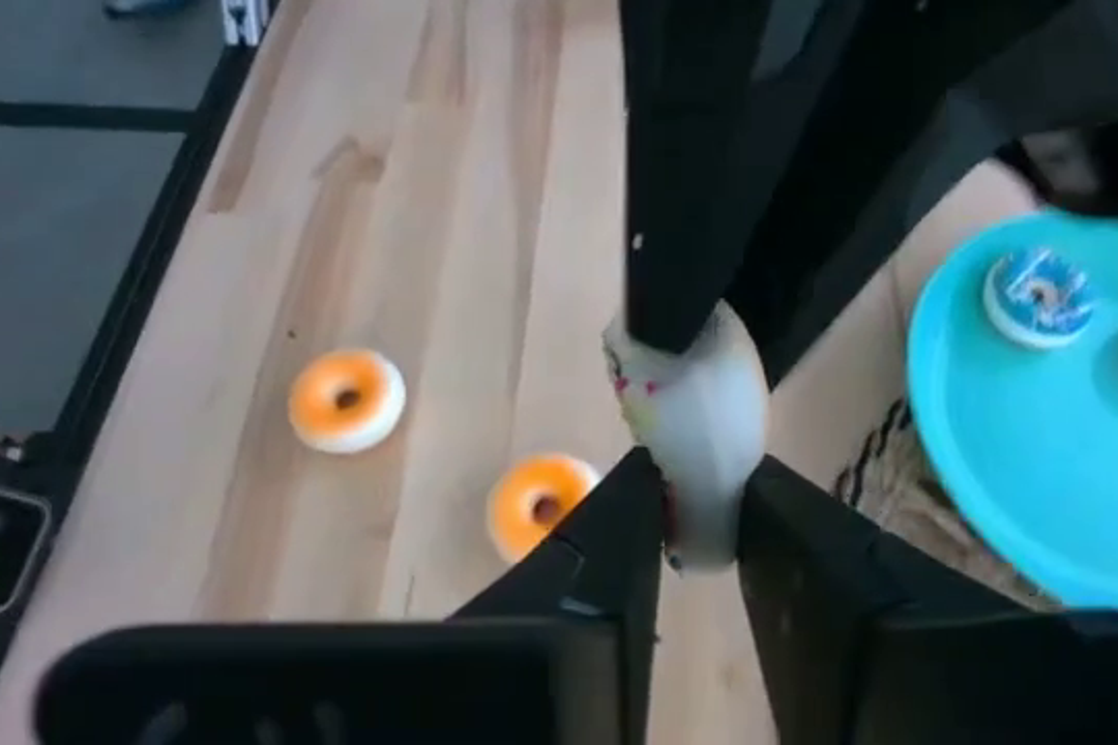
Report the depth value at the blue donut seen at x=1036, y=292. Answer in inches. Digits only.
12.3
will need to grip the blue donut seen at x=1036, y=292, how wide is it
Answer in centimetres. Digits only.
4.8
